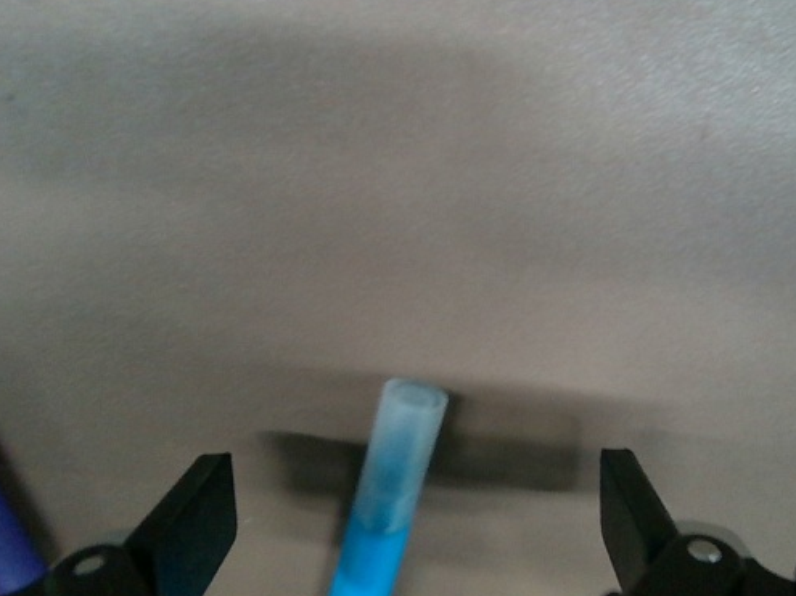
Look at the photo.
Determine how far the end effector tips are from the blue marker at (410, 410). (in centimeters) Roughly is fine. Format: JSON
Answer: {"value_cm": 2}
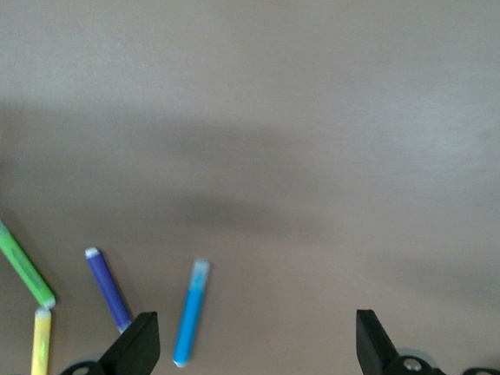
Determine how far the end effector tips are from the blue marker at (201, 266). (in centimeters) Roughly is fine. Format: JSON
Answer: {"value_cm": 22}
